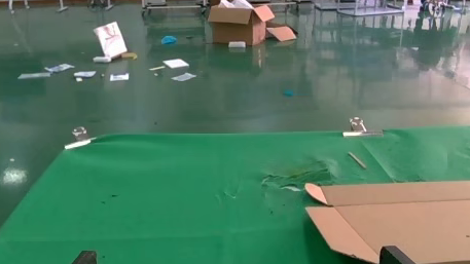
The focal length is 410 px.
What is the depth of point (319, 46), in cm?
418.6
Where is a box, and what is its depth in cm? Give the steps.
Location: (240, 22)
Edge pixels: (208, 19), (265, 22)
Span in pixels = sqrt((265 - 208)^2 + (22 - 19)^2) = 57 px
True span ≈ 61.1 cm
Distance = focal length * true span / span in pixels = 410 * 61.1 / 57 = 439.5 cm
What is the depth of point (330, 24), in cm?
510.0
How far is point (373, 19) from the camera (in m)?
5.27
